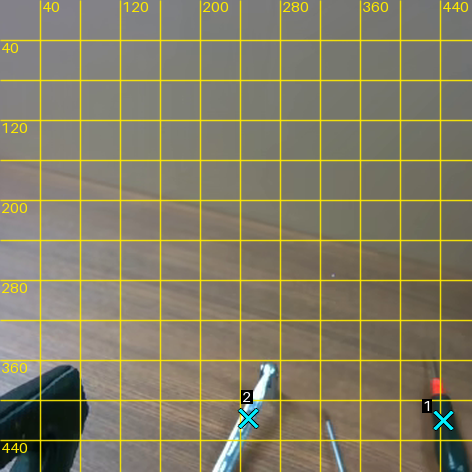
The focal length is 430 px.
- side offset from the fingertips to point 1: right by 12.1 centimetres
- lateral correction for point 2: left
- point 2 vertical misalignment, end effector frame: down by 17.3 centimetres
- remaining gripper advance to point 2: 14.8 centimetres
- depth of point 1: 33.4 centimetres
